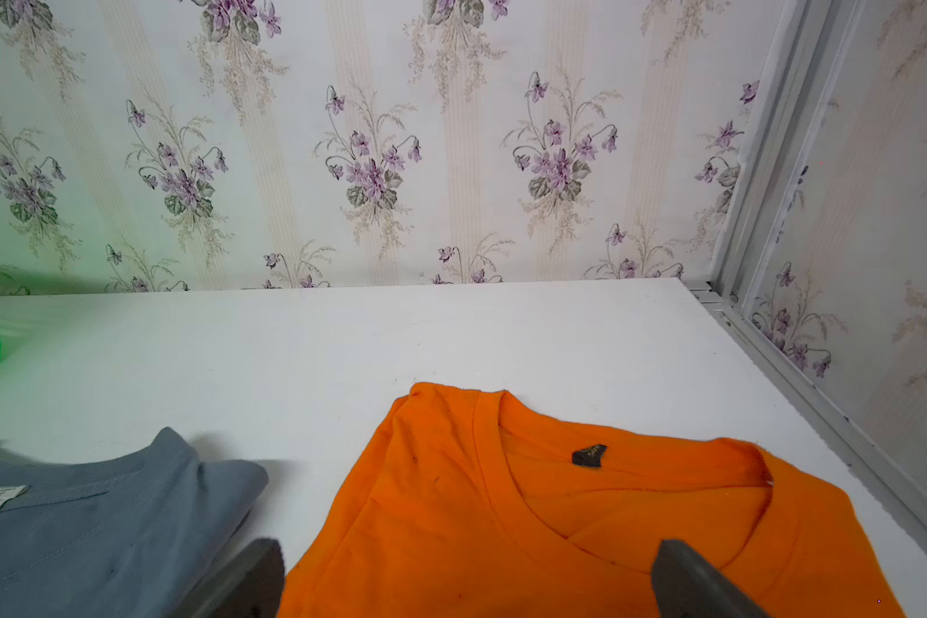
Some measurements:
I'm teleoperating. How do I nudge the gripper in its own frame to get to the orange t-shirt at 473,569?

Move 0.6 cm right, 9.5 cm down and 6.3 cm forward.

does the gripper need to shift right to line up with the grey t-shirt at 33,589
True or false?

False

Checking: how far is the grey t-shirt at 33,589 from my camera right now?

Approximately 20.4 cm.

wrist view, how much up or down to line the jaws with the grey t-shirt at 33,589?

It's 11.4 cm down.

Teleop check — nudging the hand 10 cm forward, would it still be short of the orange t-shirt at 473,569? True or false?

False

